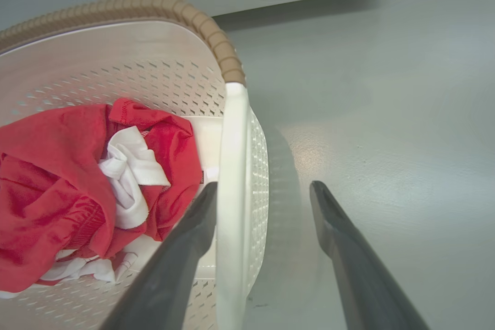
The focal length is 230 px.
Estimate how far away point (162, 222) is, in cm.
23.3
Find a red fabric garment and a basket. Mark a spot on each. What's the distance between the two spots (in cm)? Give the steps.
Red fabric garment: at (47, 202), depth ~ 16.9 cm
Basket: at (145, 51), depth ~ 15.8 cm
Offset across the image ~ 13.8 cm
Depth offset = 16.9 - 15.8 = 1.1 cm
Distance = sqrt(offset across the image**2 + depth offset**2) = sqrt(13.8**2 + 1.1**2) = 13.8 cm
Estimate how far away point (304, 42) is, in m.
0.24
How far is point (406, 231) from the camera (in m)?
0.21
